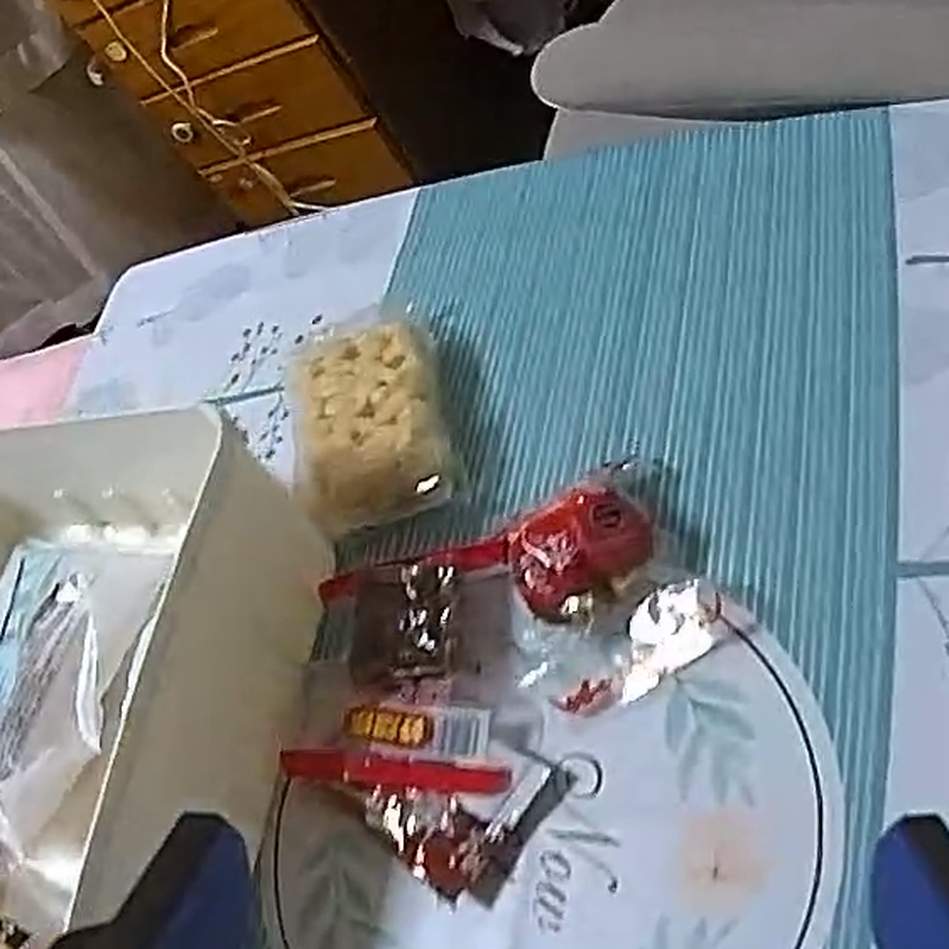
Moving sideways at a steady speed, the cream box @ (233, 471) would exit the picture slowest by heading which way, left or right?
Right

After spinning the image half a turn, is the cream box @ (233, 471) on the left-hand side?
No

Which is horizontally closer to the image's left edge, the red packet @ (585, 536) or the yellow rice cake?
The yellow rice cake

